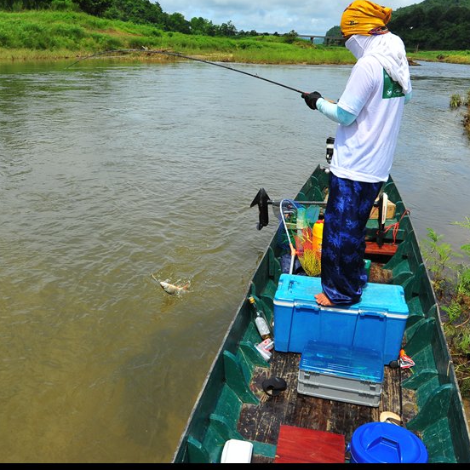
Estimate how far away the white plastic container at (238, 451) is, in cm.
296.5
